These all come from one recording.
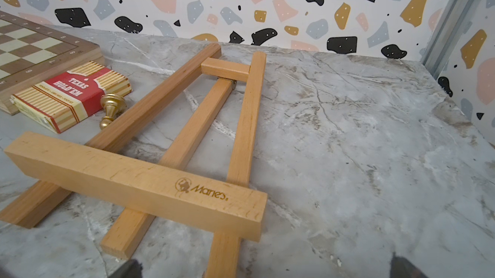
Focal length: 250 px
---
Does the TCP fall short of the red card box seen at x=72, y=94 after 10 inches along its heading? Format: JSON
{"value": false}

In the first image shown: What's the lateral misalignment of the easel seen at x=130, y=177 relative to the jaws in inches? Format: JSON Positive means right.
{"right_in": -3.7}

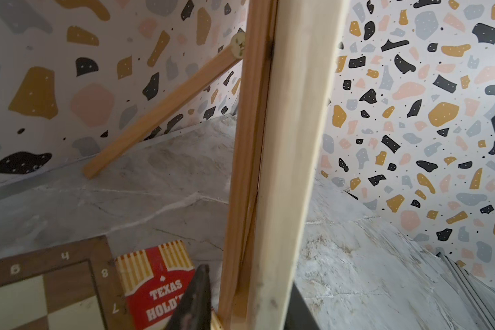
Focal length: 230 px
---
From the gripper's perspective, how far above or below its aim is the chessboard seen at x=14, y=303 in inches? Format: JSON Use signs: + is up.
{"up_in": -1.8}

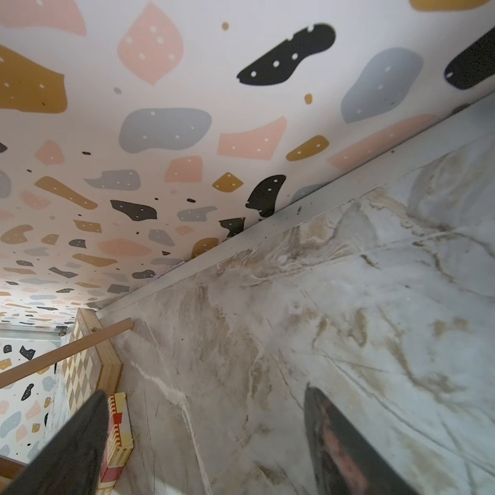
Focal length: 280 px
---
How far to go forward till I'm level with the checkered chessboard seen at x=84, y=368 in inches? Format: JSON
{"value_in": 9.6}

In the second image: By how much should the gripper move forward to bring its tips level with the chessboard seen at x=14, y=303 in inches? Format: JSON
{"value_in": 0.6}

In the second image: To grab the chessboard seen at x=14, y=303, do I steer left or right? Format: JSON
{"value": "left"}

